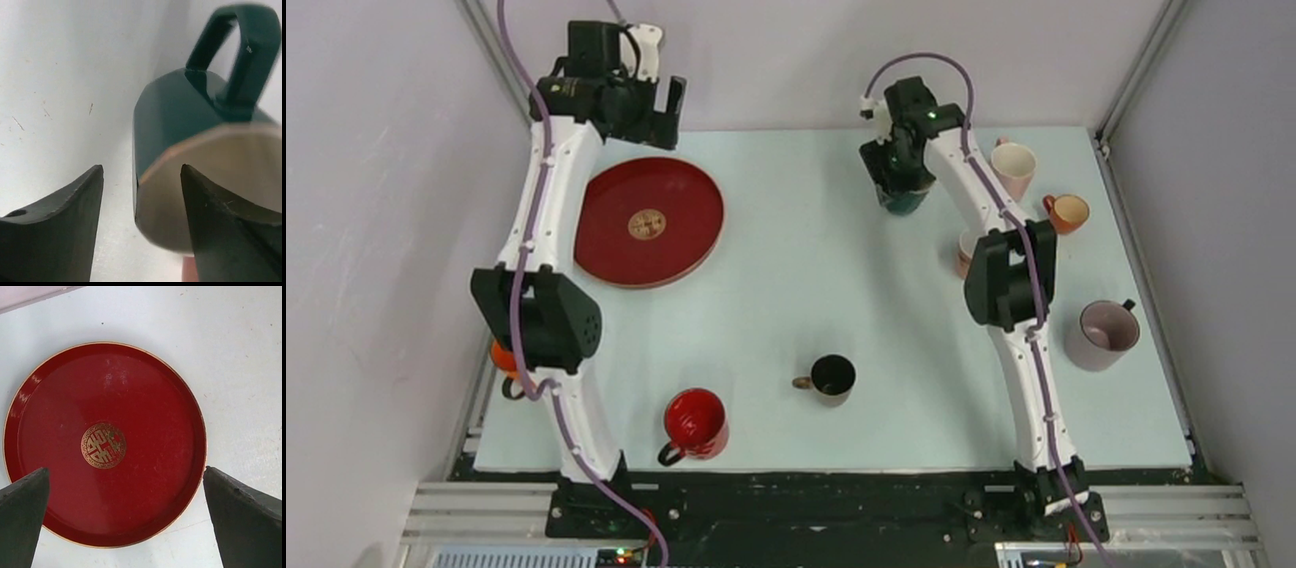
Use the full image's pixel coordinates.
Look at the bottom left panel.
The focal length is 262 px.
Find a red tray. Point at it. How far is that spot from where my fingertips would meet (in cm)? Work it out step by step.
Where the fingertips would meet: pixel (126, 473), depth ≈ 14.9 cm
Red tray: pixel (134, 380), depth ≈ 39.4 cm
Forward = object depth - fingertip depth = 39.4 - 14.9 = 24.5 cm
Right of the fingertips ≈ 0.9 cm
Down from the fingertips ≈ -11.1 cm
Total distance = √(forward² + right² + down²) = √(24.5² + 0.9² + (-11.1)²) = 26.9 cm
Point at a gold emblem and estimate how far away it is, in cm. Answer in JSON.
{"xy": [104, 445], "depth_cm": 40.4}
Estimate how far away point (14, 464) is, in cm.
40.9
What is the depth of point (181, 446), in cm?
39.2
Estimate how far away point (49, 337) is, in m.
0.41
